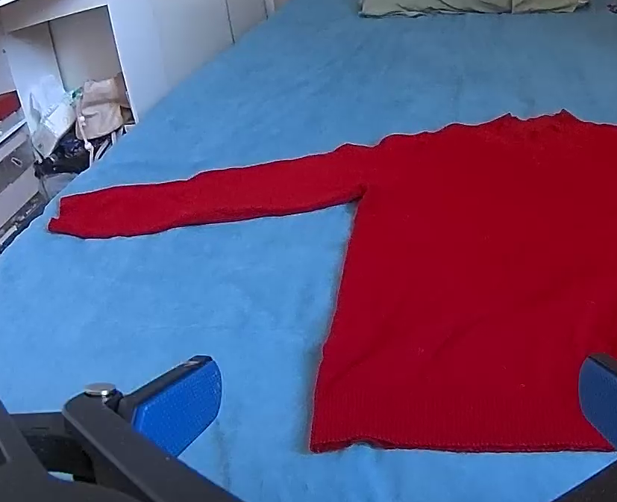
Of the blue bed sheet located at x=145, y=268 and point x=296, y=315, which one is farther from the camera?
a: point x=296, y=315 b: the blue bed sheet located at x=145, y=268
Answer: b: the blue bed sheet located at x=145, y=268
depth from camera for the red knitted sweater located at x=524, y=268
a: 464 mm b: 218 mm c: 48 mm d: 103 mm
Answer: a: 464 mm
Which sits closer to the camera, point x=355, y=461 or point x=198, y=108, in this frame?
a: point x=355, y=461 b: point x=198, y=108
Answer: a: point x=355, y=461
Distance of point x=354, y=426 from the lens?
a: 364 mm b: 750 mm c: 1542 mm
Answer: a: 364 mm
